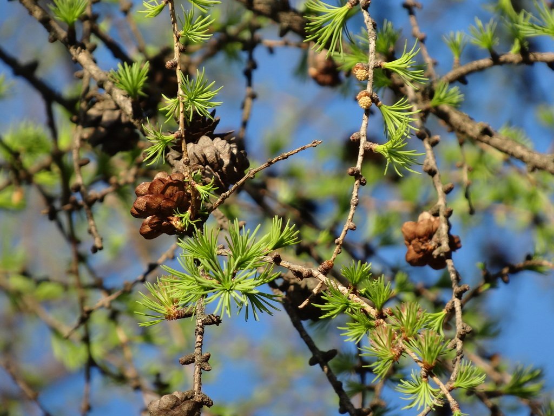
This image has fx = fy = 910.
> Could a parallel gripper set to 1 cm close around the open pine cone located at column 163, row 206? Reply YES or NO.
NO
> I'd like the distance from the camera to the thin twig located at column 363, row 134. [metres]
~0.281 m
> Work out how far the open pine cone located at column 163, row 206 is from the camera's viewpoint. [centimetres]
~27.9 cm
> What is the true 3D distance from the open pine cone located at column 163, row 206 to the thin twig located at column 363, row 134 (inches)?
~2.6 in
